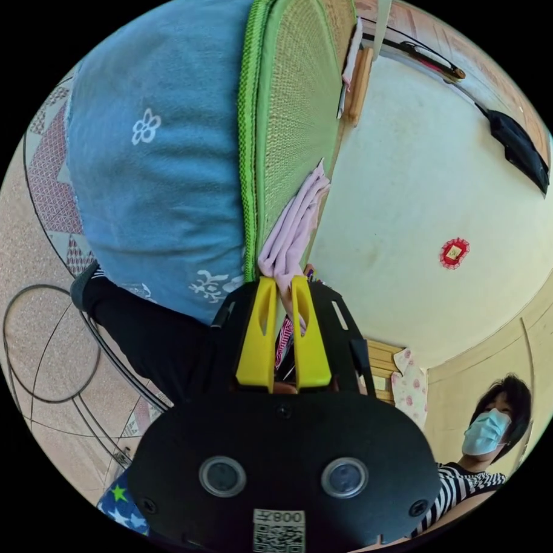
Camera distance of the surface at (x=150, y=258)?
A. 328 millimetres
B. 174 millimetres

B.

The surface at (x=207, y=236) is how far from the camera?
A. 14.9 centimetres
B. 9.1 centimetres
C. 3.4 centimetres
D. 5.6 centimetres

A.

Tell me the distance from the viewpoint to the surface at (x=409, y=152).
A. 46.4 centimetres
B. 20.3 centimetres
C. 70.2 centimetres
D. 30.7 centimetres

C.

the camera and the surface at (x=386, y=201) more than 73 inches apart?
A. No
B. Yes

A.

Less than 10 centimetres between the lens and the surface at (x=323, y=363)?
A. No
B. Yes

B.

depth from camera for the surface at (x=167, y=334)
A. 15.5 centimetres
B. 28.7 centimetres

B.

